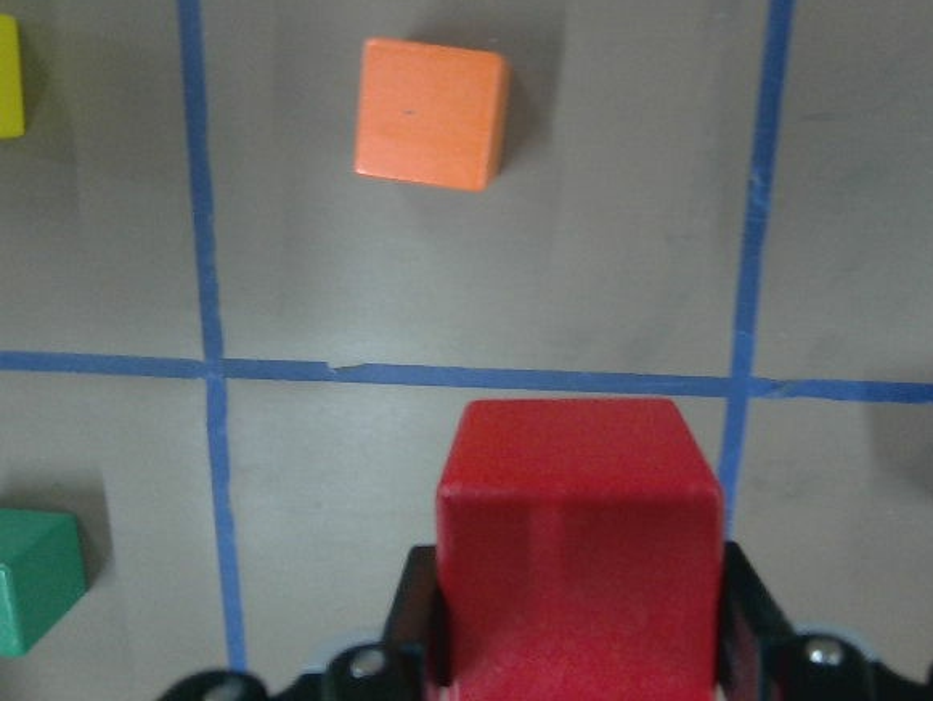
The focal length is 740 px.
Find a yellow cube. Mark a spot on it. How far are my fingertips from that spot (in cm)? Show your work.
Where the fingertips would meet: at (573, 589), depth ≈ 16.0 cm
Yellow cube: at (12, 106), depth ≈ 31.7 cm
Forward = object depth − fingertip depth = 31.7 − 16.0 = 15.7 cm
Right of the fingertips ≈ -23.1 cm
Down from the fingertips ≈ -14.7 cm
Total distance = √(forward² + right² + down²) = √(15.7² + (-23.1)² + (-14.7)²) = 31.6 cm
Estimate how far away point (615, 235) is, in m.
0.326
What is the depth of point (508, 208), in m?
0.326
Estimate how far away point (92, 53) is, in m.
0.318
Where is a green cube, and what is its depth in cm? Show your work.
Pixel: (40, 555)
Edges: (42, 512), (42, 635)
Span in the image = 635 − 512 = 123 px
Physical span ≈ 5.9 cm
Depth = focal length × physical span / span in the image = 740 × 5.9 / 123 = 35.5 cm
